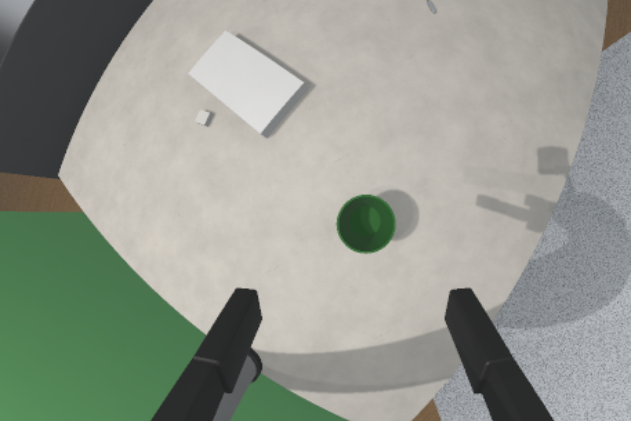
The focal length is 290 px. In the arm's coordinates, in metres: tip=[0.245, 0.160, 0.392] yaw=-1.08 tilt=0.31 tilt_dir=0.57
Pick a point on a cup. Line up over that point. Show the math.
Cup: at (366, 224)
Spot straight below the gripper: (359, 229)
Gap right in the image ≈ 0.011 m
Gap up in the image ≈ 0.009 m
Image right, in the arm's axes = (cos(yaw), sin(yaw)) = (cos(-1.08), sin(-1.08)) = (0.471, -0.882)
Image up, in the arm's axes = (-sin(yaw), cos(yaw)) = (0.882, 0.471)
Move = gap right · image right + gap up · image up = 0.011 · (0.471, -0.882) + 0.009 · (0.882, 0.471) = (0.013, -0.005) m
Target = tip + move = (0.245, 0.160) + (0.013, -0.005) = (0.258, 0.155) m
Length of the move = √(0.013² + (-0.005)²) = 0.014 m
Lined up already (within 0.02 m)? 0.014 < 0.02, so yes
